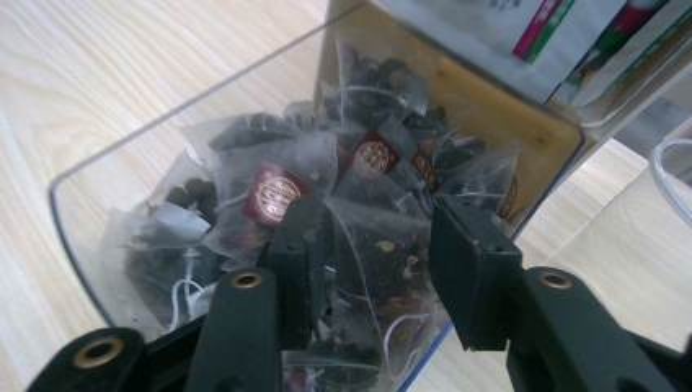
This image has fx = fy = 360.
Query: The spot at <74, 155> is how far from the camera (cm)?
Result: about 19 cm
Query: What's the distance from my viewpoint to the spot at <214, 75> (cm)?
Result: about 25 cm
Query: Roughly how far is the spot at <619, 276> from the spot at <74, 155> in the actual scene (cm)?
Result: about 33 cm
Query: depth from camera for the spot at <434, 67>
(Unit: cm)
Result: about 16 cm
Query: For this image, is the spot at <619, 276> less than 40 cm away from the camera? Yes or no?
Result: yes
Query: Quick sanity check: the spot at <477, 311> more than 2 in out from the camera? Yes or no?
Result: yes
